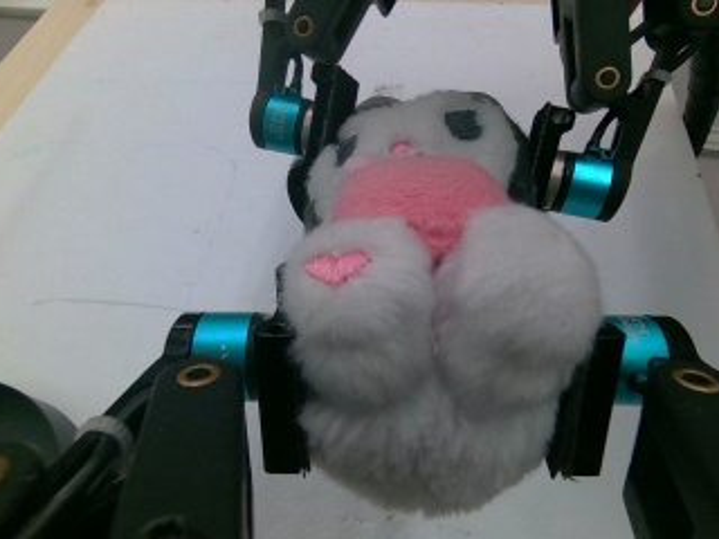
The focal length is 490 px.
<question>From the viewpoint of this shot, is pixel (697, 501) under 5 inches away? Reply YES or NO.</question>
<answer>YES</answer>
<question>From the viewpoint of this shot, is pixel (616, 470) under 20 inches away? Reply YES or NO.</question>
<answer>YES</answer>
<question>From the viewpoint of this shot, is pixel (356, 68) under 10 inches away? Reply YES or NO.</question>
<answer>NO</answer>
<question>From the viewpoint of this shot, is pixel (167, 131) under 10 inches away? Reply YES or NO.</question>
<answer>NO</answer>
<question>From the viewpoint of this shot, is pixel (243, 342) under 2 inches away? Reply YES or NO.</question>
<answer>NO</answer>
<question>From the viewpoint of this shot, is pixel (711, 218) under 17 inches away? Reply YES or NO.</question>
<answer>YES</answer>
